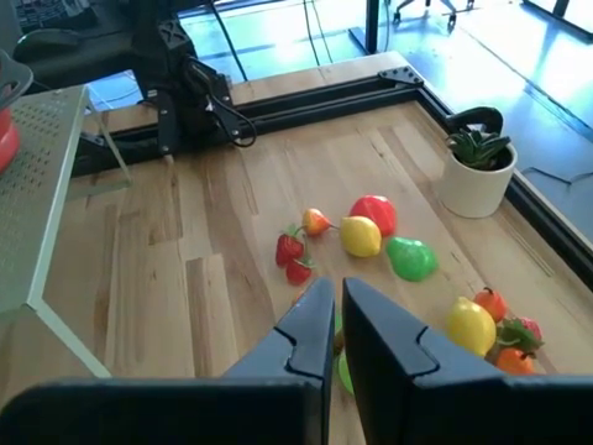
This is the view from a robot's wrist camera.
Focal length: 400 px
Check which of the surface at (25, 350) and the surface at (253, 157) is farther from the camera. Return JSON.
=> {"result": "surface at (253, 157)"}
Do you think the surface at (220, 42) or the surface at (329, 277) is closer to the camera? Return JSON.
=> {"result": "surface at (329, 277)"}
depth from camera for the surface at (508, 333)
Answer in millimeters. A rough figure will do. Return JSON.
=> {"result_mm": 355}
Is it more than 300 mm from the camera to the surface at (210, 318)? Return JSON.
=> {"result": true}
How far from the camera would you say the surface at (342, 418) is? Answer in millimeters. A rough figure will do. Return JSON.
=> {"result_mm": 342}
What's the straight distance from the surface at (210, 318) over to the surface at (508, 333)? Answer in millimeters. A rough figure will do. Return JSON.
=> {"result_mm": 290}
